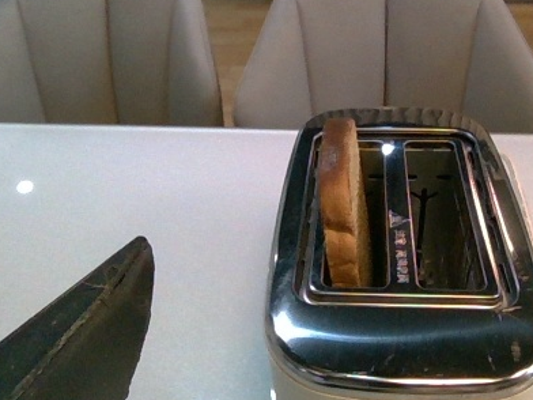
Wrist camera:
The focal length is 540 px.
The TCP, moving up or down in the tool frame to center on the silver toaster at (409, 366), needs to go 15.3 cm down.
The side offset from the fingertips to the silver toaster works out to 2.9 cm to the right.
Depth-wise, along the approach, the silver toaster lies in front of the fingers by 9.2 cm.
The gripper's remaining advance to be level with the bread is 16.6 cm.
